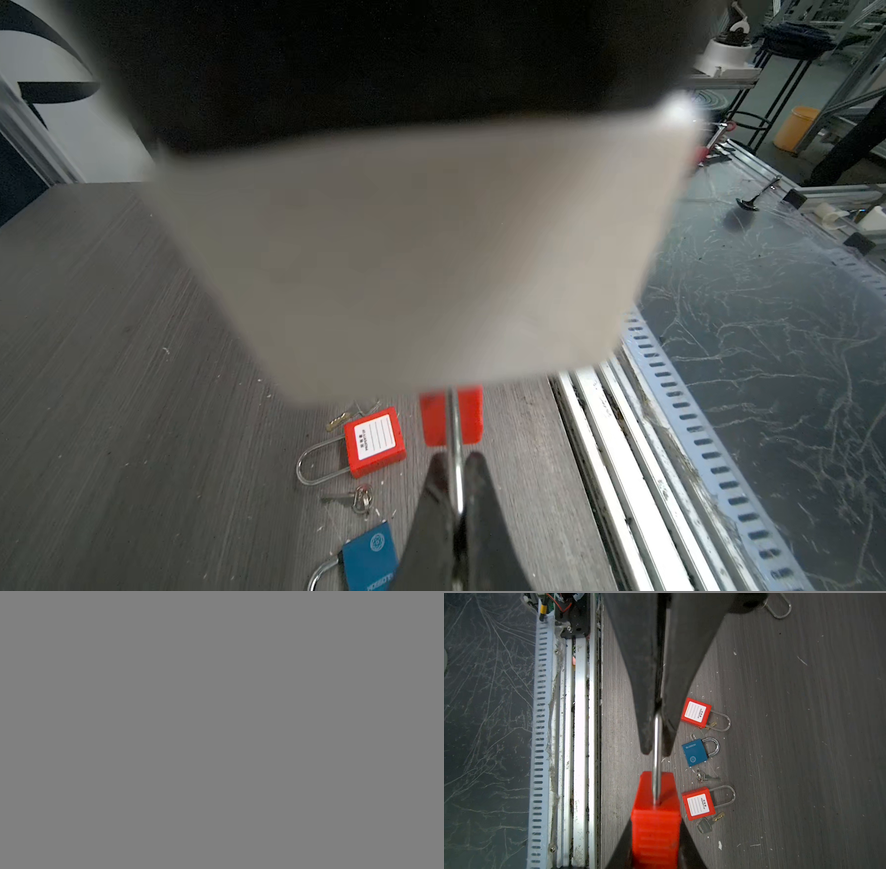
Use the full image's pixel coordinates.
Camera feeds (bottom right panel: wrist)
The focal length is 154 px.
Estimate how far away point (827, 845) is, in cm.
24.8
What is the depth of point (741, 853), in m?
0.257
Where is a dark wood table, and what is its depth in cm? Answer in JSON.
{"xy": [802, 760], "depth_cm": 26.3}
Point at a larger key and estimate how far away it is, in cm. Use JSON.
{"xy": [703, 826], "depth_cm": 26.5}
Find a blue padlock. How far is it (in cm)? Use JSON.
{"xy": [695, 754], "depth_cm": 26.5}
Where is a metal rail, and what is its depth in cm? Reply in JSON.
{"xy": [580, 736], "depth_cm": 30.1}
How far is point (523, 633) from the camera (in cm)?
32.9
